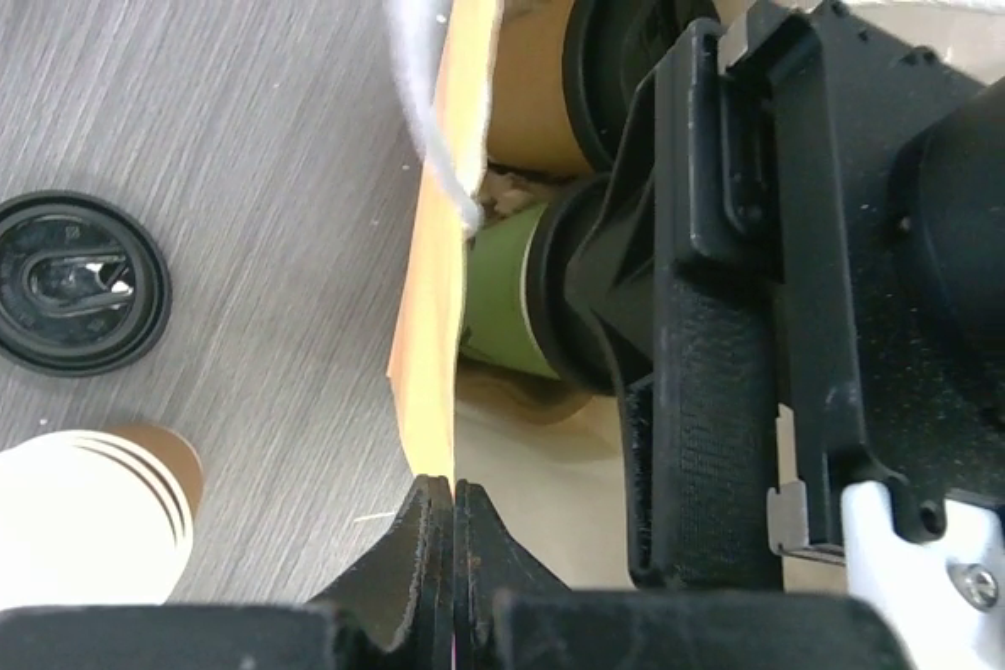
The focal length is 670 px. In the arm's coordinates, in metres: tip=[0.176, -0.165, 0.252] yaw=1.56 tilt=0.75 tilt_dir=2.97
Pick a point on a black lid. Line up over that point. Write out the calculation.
Black lid: at (63, 280)
Going straight down, the gripper lands at: (393, 386)
Offset right in the image ≈ -0.154 m
Offset up in the image ≈ 0.057 m
Image right, in the arm's axes = (cos(yaw), sin(yaw)) = (cos(1.56), sin(1.56)) = (0.011, 1.000)
Image up, in the arm's axes = (-sin(yaw), cos(yaw)) = (-1.000, 0.011)
Move = offset right · image right + offset up · image up = -0.154 · (0.011, 1.000) + 0.057 · (-1.000, 0.011) = (-0.059, -0.153) m
Target = tip + move = (0.176, -0.165) + (-0.059, -0.153) = (0.117, -0.318) m
Distance to move = √((-0.059)² + (-0.153)²) = 0.164 m
Lined up before moving (within 0.02 m)? 0.164 ≥ 0.02, so no
